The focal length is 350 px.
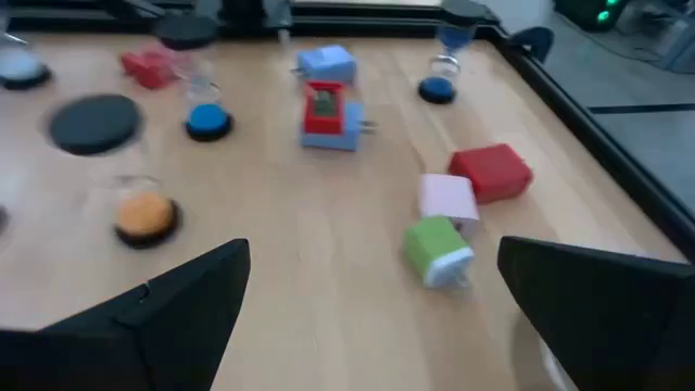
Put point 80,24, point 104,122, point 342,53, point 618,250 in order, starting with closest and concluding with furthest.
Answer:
point 104,122 < point 618,250 < point 342,53 < point 80,24

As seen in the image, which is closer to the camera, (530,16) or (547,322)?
(547,322)

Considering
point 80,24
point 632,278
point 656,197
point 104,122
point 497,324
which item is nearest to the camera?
point 632,278

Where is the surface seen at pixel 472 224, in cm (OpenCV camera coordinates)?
(9.6, 2.2, 26.7)

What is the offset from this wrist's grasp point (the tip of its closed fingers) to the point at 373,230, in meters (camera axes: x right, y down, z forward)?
(0.010, 0.010, 0.169)

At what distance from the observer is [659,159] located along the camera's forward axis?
1778 mm

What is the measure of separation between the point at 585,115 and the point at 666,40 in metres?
3.25

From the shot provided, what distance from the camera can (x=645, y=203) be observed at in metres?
0.32

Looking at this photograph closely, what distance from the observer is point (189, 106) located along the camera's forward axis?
12.63 inches

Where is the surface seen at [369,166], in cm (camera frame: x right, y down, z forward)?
(2.2, -2.6, 32.6)

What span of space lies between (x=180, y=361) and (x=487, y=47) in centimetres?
56.2

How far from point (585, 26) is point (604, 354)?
3.55 meters

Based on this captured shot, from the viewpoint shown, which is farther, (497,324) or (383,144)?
(383,144)

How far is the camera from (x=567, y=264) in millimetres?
81

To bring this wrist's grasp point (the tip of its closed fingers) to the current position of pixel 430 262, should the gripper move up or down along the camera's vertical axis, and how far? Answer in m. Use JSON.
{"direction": "down", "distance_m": 0.026}

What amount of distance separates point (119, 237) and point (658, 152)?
239.7cm

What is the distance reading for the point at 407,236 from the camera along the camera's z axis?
254 millimetres

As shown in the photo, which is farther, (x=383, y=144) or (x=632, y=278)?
(x=383, y=144)

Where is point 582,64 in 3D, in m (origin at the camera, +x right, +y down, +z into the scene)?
(1.615, -0.890, 2.379)

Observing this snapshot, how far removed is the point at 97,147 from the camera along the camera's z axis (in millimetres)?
180

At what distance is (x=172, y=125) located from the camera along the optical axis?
34.0 centimetres

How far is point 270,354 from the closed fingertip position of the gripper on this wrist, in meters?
0.14

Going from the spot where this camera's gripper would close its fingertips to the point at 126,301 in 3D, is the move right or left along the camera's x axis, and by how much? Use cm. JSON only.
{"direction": "left", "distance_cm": 5.2}

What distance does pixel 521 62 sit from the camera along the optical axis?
0.47m

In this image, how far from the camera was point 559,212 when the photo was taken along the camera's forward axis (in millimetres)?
308

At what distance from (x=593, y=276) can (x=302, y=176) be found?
255mm
